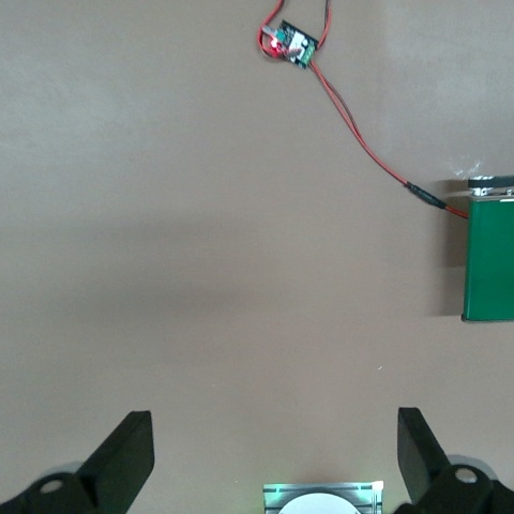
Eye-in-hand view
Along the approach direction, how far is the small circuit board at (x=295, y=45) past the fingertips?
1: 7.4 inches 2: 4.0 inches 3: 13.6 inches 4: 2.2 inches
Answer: 3
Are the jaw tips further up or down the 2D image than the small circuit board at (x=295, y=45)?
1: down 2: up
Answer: 1
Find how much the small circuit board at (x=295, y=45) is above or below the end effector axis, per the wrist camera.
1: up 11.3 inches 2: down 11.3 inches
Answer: 1
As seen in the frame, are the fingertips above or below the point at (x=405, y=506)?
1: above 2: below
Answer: 1
